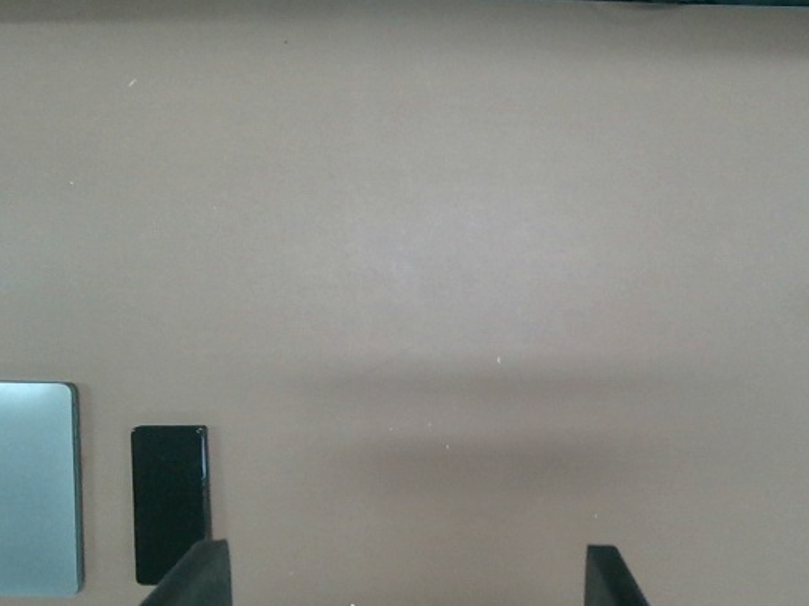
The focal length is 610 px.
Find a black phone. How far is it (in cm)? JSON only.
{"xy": [167, 452], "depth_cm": 58.0}
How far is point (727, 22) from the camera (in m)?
0.557
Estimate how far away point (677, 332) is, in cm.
57.6
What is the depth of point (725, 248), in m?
0.570
